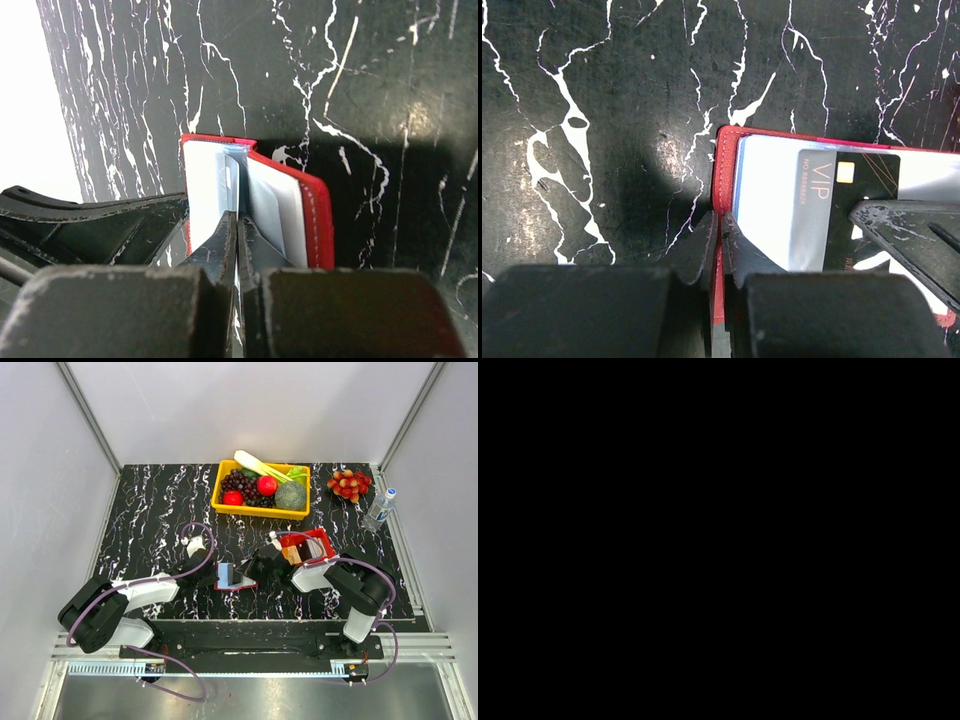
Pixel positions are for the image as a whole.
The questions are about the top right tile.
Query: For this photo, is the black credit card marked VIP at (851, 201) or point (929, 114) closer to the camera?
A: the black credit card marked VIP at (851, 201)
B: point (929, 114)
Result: A
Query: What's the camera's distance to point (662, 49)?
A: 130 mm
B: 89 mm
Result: A
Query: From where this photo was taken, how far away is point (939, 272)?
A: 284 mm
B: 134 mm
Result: B
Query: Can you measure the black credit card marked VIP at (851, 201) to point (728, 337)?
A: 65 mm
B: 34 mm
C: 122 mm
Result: C
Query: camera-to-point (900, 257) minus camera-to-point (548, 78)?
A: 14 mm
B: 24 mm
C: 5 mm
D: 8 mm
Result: B
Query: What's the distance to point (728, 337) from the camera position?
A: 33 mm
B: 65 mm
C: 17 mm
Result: B
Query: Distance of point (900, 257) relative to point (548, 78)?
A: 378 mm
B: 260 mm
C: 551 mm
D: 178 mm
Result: D
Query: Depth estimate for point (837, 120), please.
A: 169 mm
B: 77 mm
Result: A
